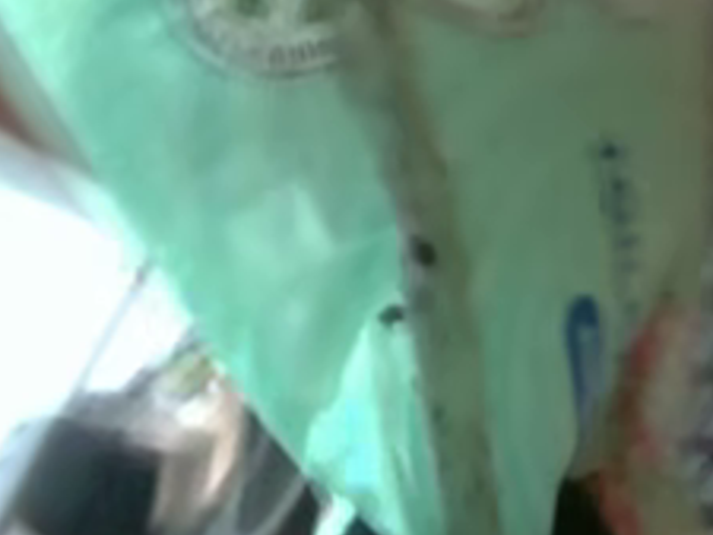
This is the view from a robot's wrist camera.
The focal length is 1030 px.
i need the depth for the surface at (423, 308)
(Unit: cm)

Around 8.2 cm.

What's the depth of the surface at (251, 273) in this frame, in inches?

Approximately 3.5 in.

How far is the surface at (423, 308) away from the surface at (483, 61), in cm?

About 2.5 cm apart.

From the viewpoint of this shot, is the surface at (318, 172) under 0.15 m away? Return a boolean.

True

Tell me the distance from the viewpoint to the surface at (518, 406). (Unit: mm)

I'd estimate 83 mm.

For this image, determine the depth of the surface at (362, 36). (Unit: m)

Around 0.087 m.

